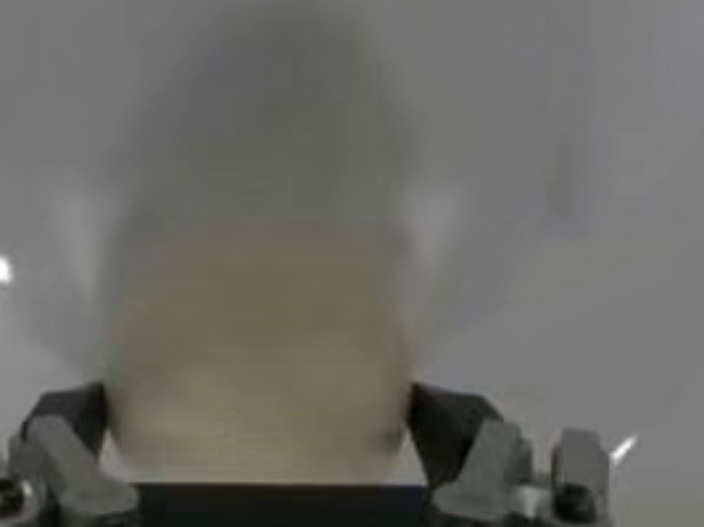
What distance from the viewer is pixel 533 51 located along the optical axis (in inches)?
9.59

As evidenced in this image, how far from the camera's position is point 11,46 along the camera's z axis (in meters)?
0.209

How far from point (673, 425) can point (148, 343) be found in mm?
165

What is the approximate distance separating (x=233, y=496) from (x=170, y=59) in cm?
11.5

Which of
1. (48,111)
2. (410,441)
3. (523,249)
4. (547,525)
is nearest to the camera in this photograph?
(547,525)

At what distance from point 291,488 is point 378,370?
2.69 inches

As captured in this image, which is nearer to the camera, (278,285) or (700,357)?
(278,285)

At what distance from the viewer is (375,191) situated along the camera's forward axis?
0.243 metres

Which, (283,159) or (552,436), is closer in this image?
(283,159)

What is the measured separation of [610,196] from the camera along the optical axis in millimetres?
258

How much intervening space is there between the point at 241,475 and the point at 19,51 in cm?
12.2

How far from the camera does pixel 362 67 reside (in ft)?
0.768

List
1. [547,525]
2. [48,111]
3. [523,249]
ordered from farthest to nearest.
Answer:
[523,249] > [48,111] > [547,525]

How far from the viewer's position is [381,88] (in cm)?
23.7

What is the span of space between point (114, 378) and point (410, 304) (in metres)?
0.085

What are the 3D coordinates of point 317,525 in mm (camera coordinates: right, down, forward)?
(-7, 47, 159)

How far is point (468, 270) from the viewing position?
0.254m

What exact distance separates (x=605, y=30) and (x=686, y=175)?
0.156 feet

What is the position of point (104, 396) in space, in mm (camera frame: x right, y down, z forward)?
(-66, 35, 225)

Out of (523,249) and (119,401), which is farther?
(523,249)

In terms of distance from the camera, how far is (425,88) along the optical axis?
239mm

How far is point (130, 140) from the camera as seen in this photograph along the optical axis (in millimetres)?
222

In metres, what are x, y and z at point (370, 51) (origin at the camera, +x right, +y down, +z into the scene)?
(0.005, -0.057, 0.234)
